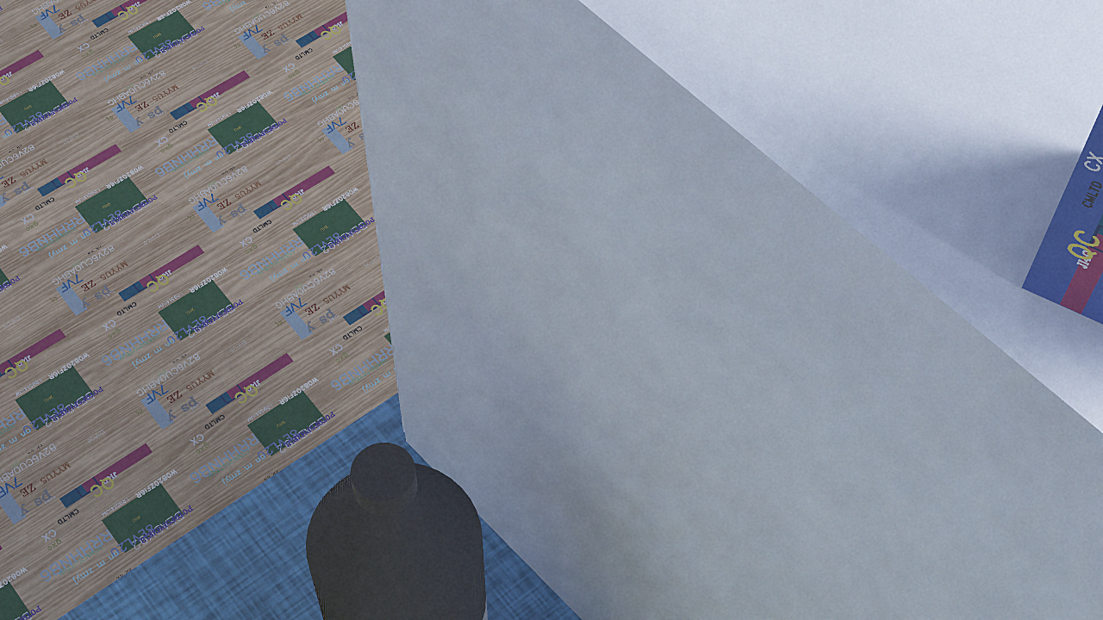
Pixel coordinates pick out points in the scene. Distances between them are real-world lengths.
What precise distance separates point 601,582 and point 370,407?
1.021 m

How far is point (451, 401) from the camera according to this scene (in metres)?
1.051

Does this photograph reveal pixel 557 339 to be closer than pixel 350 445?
Yes

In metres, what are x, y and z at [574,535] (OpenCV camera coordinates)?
(0.013, 0.129, 1.025)

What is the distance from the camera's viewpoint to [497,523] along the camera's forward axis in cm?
113.2

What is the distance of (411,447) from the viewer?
1.178 metres

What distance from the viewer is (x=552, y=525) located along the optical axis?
3.429 feet

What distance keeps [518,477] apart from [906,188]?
481 mm

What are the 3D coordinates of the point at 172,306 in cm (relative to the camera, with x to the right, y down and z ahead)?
(-44.4, -0.5, 209.9)

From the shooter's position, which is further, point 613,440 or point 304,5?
point 304,5

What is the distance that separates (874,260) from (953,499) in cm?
11.1

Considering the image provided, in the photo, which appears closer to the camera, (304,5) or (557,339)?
(557,339)

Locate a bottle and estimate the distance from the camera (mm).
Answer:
(396, 543), 844 mm

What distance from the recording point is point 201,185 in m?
2.188

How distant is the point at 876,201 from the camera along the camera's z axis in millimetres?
598

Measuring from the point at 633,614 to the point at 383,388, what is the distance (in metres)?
1.047

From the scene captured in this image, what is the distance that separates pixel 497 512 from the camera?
1.117 m

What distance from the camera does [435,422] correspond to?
1101mm
